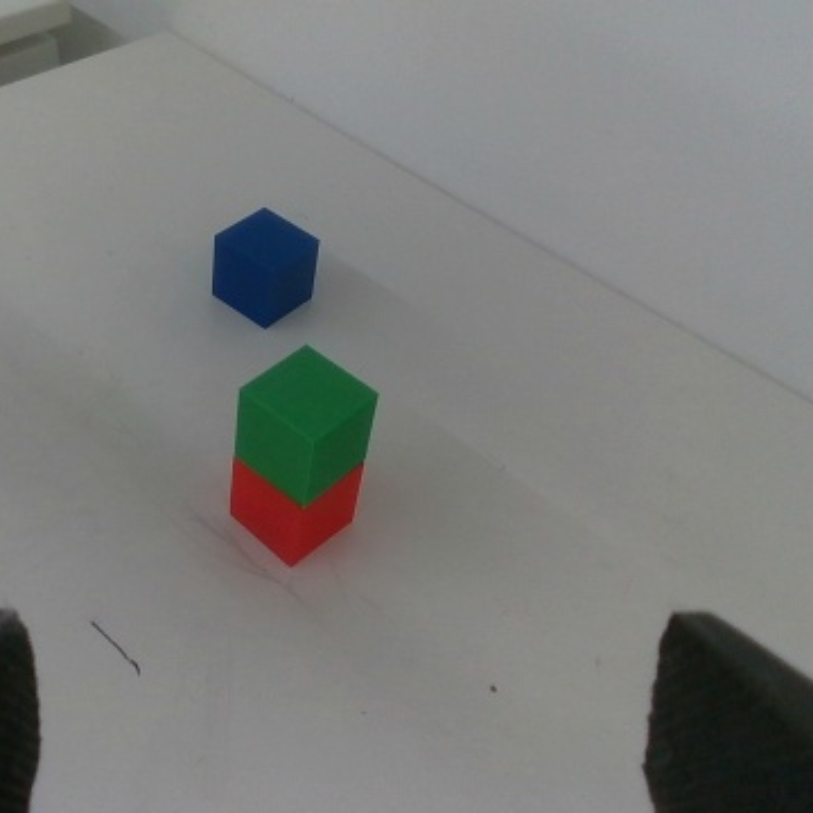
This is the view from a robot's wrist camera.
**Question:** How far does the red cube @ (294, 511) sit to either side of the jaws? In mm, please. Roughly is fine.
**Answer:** 9 mm left

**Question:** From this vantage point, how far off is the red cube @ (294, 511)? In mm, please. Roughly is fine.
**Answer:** 532 mm

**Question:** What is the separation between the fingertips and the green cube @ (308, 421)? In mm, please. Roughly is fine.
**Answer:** 379 mm

